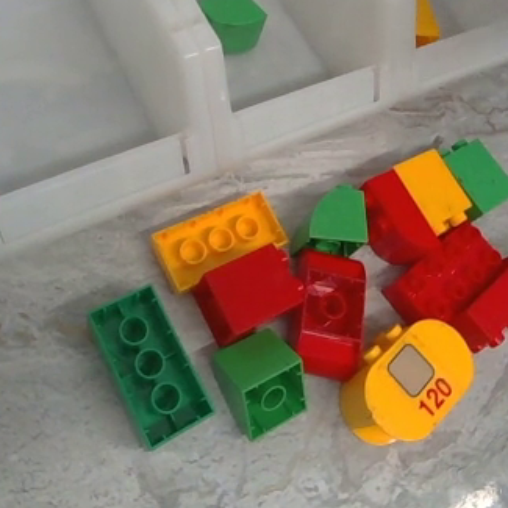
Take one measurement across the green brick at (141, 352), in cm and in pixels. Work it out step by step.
Actual size ~ 6.4 cm
Edges: (116, 301), (181, 432)
Size in the image = sqrt((181 - 116)**2 + (432 - 301)**2) = 146 px
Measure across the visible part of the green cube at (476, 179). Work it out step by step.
Actual size ~ 4.1 cm
Edges: (454, 145), (495, 207)
Size in the image = sqrt((495 - 454)**2 + (207 - 145)**2) = 74 px
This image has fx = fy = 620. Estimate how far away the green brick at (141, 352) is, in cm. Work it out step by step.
Depth = focal length * actual size / size in the image = 620 * 6.4 / 146 = 27.2 cm
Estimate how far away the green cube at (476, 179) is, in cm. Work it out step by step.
Depth = focal length * actual size / size in the image = 620 * 4.1 / 74 = 34.4 cm
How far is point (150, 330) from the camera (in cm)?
27.8
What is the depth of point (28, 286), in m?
0.29
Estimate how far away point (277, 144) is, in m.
0.32
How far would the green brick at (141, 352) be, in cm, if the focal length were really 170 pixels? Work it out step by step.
Depth = focal length * actual size / size in the image = 170 * 6.4 / 146 = 7.5 cm
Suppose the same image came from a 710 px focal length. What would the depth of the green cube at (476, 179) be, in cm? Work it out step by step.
Depth = focal length * actual size / size in the image = 710 * 4.1 / 74 = 39.3 cm
